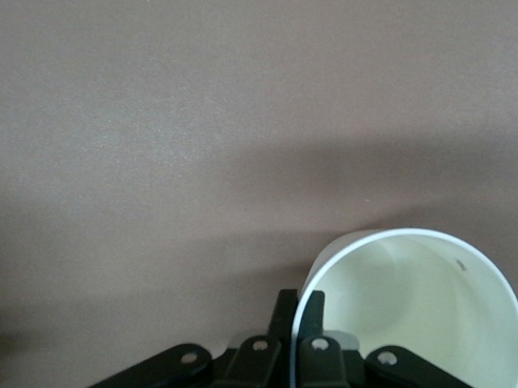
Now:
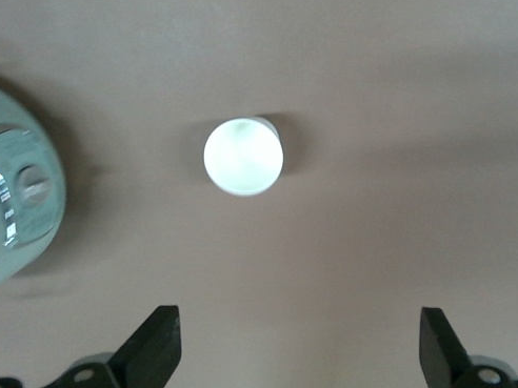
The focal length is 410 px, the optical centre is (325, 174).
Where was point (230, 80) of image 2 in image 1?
[322, 131]
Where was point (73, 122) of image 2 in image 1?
out of view
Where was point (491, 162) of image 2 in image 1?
out of view
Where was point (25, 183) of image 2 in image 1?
out of view
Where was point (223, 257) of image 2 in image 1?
out of view
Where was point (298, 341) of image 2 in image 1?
out of view
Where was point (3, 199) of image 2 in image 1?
out of view
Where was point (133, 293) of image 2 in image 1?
out of view
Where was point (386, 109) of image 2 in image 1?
out of view
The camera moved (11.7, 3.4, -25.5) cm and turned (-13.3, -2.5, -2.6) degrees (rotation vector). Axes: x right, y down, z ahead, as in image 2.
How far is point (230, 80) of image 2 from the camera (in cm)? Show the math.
Match in image 1: (322, 131)
Lens distortion: small
Without the rotation = (322, 131) rotated by (13.3, 2.5, 2.6) degrees = (345, 31)
Parallax in x = 345 − 230 = 115 px
Pixels from centre = 345 − 325 = 20 px
Depth = (focal length × move right − pixels from centre × move ahead) / parallax = (410 × 11.7 − 20 × (-25.5)) / 115 = (4797 − (-510)) / 115 = 5307 / 115 = 46.1 cm
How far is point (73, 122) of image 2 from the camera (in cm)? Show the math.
Match in image 1: out of view, so can't triangulate
Depth ≈ 46.8 cm
